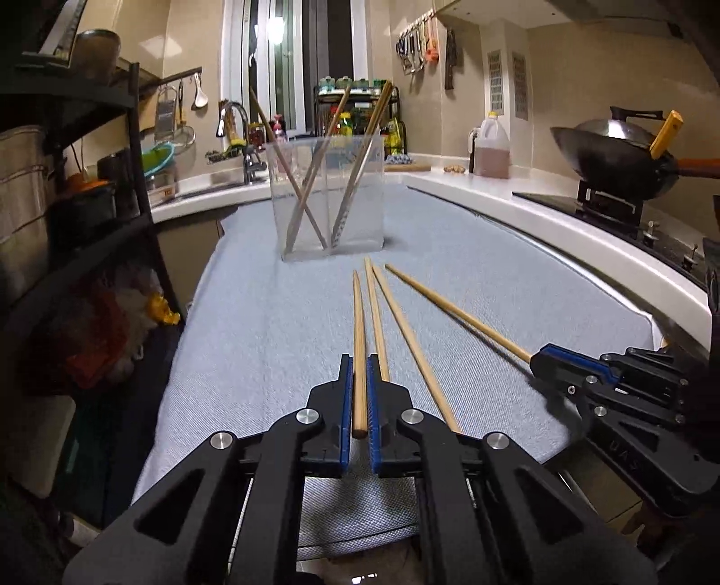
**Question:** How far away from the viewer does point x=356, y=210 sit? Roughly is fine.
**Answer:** It's roughly 353 mm from the lens.

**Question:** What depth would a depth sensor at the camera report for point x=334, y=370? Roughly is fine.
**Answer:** It's 184 mm away.

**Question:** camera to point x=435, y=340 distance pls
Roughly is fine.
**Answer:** I'd estimate 208 mm.

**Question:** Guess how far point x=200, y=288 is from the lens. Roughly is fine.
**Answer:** Estimated at 307 mm.

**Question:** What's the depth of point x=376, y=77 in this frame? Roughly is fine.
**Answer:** Approximately 1120 mm.

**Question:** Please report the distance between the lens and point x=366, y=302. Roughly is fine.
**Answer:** Somewhere near 258 mm.

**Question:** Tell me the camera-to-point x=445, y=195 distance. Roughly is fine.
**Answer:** I'd estimate 616 mm.

